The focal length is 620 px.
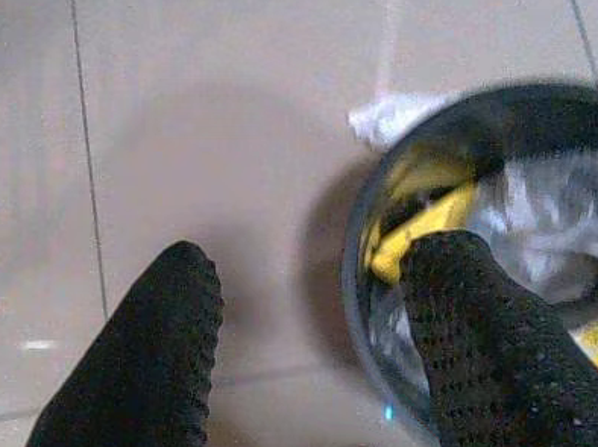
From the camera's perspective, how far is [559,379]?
6.5 centimetres

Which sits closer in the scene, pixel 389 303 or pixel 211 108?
pixel 389 303

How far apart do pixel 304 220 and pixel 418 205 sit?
13.6 centimetres

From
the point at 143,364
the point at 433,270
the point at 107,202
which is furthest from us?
the point at 107,202

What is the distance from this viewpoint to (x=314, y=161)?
2.140ft

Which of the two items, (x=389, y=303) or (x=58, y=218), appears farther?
(x=58, y=218)

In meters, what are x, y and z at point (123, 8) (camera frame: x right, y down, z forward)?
(-0.205, -0.252, 0.702)

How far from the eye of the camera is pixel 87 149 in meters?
0.676

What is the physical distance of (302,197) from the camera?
64.4cm

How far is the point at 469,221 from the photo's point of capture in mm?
515

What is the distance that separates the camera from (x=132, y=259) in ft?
2.129

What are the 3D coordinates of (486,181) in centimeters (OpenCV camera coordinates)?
(15.7, -3.6, 52.3)

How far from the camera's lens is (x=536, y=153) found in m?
0.486

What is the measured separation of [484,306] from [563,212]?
0.439 m

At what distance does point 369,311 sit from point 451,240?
366 millimetres

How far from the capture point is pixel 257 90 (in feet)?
2.200

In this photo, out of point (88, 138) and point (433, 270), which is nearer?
point (433, 270)

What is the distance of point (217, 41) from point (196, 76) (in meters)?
0.047

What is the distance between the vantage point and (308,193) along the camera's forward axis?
2.115ft

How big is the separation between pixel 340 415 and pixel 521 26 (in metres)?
0.451

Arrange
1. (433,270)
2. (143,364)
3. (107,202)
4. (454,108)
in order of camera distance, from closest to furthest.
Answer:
(143,364) → (433,270) → (454,108) → (107,202)

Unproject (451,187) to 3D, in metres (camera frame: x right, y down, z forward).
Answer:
(0.134, -0.032, 0.548)
